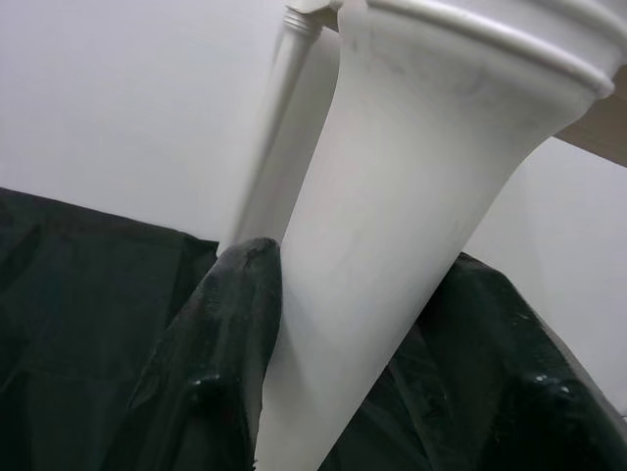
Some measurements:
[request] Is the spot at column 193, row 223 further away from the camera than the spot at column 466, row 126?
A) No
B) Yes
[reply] B
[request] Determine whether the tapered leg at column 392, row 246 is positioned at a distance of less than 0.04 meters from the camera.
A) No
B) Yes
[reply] A
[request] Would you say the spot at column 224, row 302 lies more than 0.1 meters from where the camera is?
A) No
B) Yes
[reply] A
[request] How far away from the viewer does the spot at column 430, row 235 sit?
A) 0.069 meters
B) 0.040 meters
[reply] A
